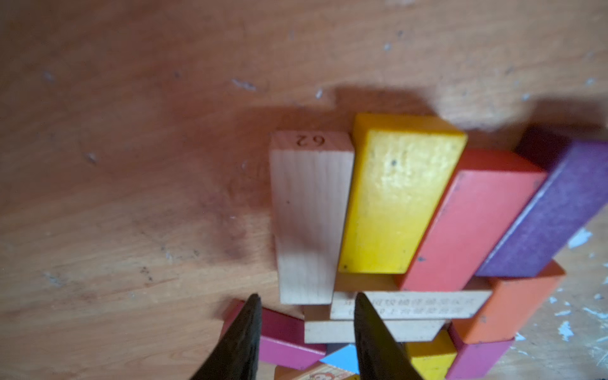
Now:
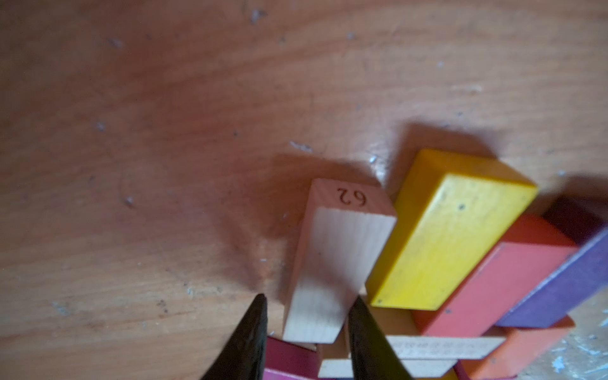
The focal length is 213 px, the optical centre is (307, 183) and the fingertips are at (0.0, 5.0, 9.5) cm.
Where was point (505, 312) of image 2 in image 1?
[483, 259]
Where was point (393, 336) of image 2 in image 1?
[371, 291]
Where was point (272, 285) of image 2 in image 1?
[247, 246]
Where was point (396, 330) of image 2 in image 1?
[374, 286]
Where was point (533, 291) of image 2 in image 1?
[509, 232]
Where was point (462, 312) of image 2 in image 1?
[436, 260]
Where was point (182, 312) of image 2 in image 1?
[166, 280]
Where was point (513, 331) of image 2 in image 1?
[497, 282]
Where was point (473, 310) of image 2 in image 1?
[448, 257]
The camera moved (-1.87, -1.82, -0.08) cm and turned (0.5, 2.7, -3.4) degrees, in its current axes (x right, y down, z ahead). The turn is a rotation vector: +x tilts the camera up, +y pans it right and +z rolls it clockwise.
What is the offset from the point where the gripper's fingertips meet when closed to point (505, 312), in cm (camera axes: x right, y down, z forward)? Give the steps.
In image 1: (483, 259)
Lens distortion: small
Corrected for the turn = (483, 259) rotated by (-0.5, -2.7, 3.4) degrees = (463, 268)
Parallax in y = 268 - 312 = -44 px
Pixels from centre = 268 - 183 = 85 px
Depth = (focal length * move down - pixels from centre * move ahead) / parallax = (213 * (-1.82) - 85 * (-0.08)) / (-44) = (-387.66 - (-6.8)) / (-44) = -380.86 / (-44) = 8.7 cm
Right of the camera ≈ 8.1 cm
Down from the camera ≈ 4.9 cm
Offset = (right, down, depth) - fingertips = (8.1, 4.9, 8.7) - (0.0, 5.0, 9.5) = (8.1, -0.1, -0.8) cm
Between the fingers? no
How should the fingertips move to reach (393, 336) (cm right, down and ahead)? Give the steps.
In image 1: (371, 291)
Lens distortion: small, but non-square pixels can throw off triangulation
Depth ≈ 10.1 cm
Right of the camera ≈ 4.1 cm
Down from the camera ≈ 6.8 cm
Offset = (right, down, depth) - fingertips = (4.1, 6.8, 10.1) - (0.0, 5.0, 9.5) = (4.1, 1.8, 0.6) cm
Between the fingers? no
